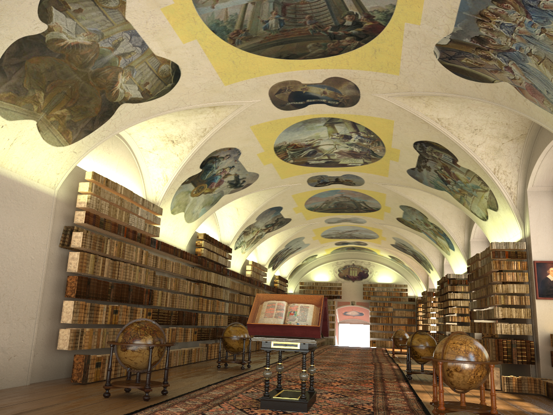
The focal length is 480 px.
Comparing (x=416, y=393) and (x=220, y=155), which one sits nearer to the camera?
(x=416, y=393)

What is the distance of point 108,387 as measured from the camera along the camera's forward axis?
28.6ft

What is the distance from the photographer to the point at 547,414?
29.1ft

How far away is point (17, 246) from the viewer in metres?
9.62

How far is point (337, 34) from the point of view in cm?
1014

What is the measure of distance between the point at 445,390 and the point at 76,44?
1122cm

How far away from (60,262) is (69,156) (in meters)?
2.46

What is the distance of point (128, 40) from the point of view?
9410mm

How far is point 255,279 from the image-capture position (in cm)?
2749

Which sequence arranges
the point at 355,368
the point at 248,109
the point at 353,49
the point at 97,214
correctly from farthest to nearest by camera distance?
the point at 355,368 → the point at 248,109 → the point at 97,214 → the point at 353,49

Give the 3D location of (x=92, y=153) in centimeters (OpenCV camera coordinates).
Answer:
(-476, -164, 1240)

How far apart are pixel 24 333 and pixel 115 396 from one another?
101 inches

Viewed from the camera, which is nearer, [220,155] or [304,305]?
[304,305]

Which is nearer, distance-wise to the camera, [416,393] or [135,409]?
[135,409]

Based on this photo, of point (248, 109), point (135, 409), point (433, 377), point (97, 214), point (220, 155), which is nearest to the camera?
point (135, 409)

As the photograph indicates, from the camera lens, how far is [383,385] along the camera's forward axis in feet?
39.7

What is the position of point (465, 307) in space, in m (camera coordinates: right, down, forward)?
(8.36, 4.01, 21.20)

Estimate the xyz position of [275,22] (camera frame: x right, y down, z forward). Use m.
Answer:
(-0.03, -4.00, 9.86)

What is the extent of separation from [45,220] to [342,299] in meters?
30.6

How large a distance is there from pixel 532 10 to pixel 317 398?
7.77m

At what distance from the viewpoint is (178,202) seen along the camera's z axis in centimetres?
1626

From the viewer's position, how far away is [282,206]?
23.1m

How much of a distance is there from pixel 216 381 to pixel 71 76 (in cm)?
767
